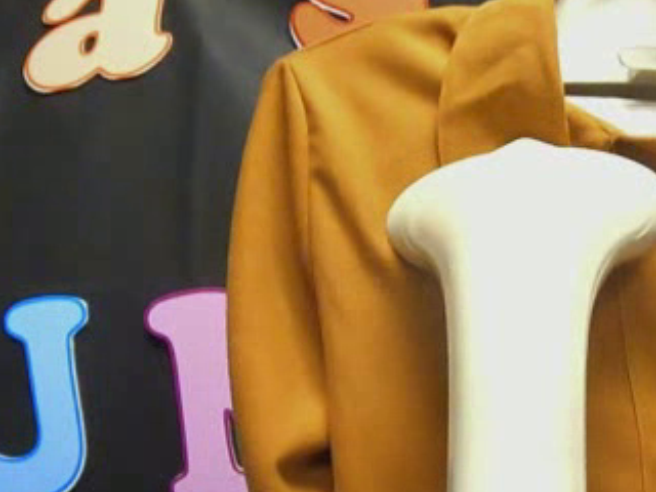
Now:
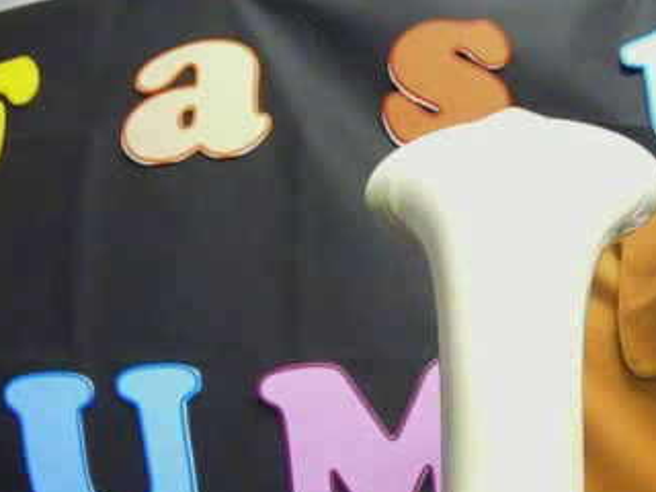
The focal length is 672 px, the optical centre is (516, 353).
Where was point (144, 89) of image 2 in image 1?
[50, 20]
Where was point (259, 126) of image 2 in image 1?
[159, 45]
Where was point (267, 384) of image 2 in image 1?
[155, 313]
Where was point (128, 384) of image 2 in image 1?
[16, 320]
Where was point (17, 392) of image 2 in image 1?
out of view
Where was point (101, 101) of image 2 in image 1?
[8, 36]
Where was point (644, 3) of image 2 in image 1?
out of view
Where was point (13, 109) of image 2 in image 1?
out of view
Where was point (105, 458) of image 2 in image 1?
out of view
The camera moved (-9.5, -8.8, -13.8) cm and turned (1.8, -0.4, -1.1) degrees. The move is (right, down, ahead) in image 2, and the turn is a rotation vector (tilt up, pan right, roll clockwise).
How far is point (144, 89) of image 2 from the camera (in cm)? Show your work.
Same point in image 1: (50, 20)
Lens distortion: too large to triangulate
Estimated depth ≈ 85.8 cm
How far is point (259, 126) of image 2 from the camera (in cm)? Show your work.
Same point in image 1: (159, 45)
Lens distortion: too large to triangulate
Estimated depth ≈ 90.4 cm
